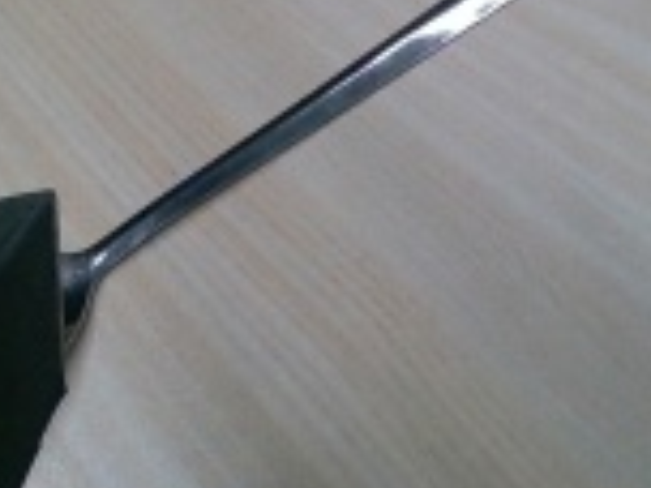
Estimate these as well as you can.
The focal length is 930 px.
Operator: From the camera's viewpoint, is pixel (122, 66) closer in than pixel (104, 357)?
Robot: no
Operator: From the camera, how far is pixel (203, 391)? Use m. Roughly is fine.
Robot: 0.15
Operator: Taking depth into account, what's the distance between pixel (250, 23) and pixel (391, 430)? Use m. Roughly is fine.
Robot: 0.09
